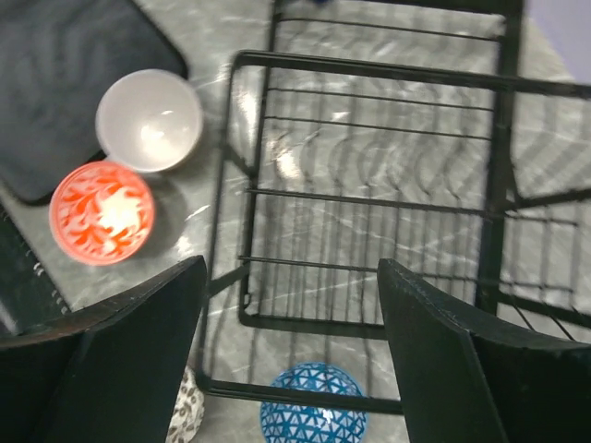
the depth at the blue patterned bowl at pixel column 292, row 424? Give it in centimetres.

Maybe 40.5 cm.

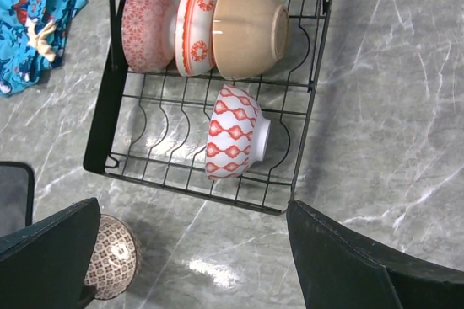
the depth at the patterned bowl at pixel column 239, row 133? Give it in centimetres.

Maybe 34.8 cm.

